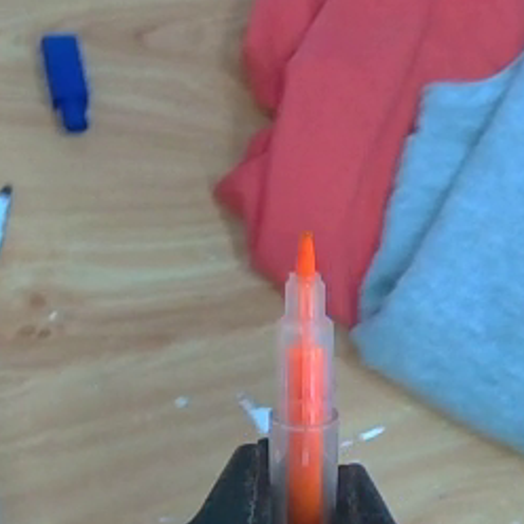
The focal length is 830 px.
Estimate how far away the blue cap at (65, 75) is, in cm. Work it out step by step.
Real size ≈ 3.4 cm
Edges: (58, 35), (77, 131)
Apparent size = √((77 - 58)² + (131 - 35)²) = 98 px
Distance = focal length × real size / apparent size = 830 × 3.4 / 98 = 28.8 cm
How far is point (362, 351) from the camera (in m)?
0.293
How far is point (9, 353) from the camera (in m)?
0.268
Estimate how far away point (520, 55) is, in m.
0.324
